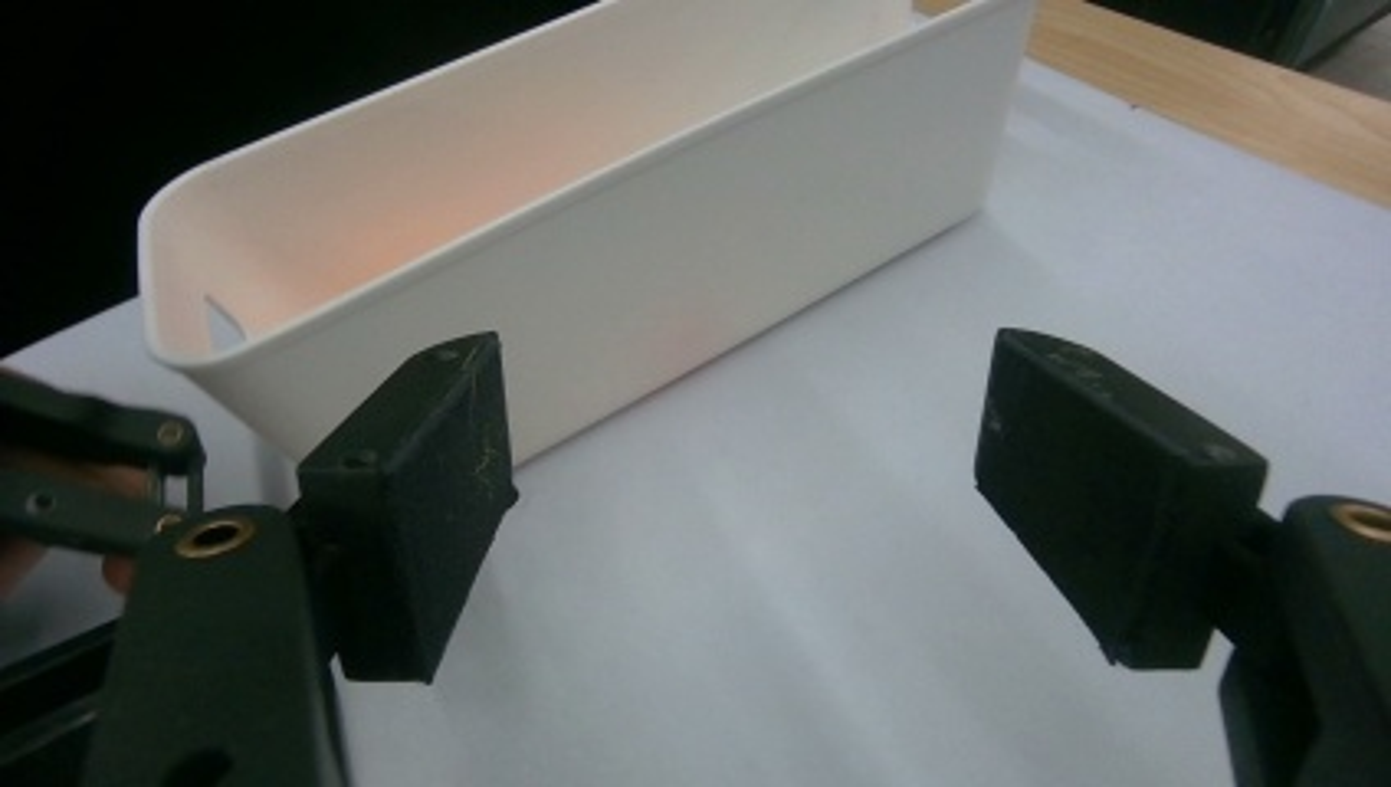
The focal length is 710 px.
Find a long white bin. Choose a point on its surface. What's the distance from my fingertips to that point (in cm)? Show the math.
Where the fingertips would meet: at (750, 448), depth ≈ 11.2 cm
Long white bin: at (602, 195), depth ≈ 18.5 cm
Ahead = object depth - fingertip depth = 18.5 - 11.2 = 7.3 cm
Right of the fingertips ≈ -3.3 cm
Down from the fingertips ≈ -6.0 cm
Distance = √(ahead² + right² + down²) = √(7.3² + (-3.3)² + (-6.0)²) = 10.0 cm
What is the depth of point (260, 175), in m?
0.226
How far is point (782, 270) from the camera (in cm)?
24.3
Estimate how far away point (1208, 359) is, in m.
0.230
